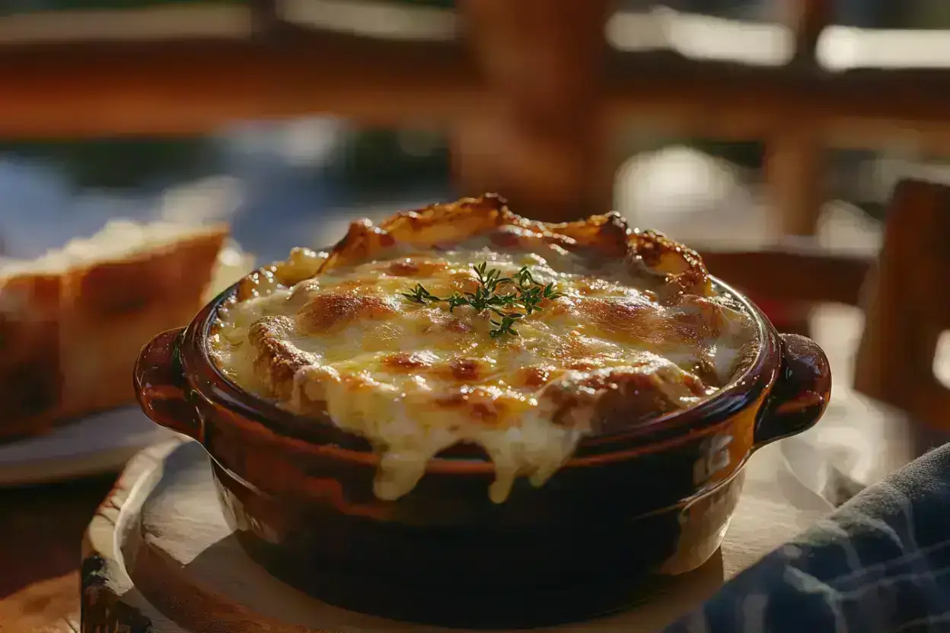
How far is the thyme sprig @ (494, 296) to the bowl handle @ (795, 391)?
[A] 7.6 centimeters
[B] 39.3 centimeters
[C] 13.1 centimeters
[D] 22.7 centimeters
A
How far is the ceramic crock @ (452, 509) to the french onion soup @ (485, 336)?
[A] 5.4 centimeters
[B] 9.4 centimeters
A
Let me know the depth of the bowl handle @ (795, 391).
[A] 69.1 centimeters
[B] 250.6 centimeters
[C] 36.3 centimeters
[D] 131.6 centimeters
C
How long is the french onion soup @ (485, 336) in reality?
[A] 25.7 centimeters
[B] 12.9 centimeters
B
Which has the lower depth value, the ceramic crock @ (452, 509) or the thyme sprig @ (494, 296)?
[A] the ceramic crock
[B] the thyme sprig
A
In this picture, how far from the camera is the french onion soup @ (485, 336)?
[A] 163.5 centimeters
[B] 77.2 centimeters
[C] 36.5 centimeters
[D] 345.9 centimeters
C
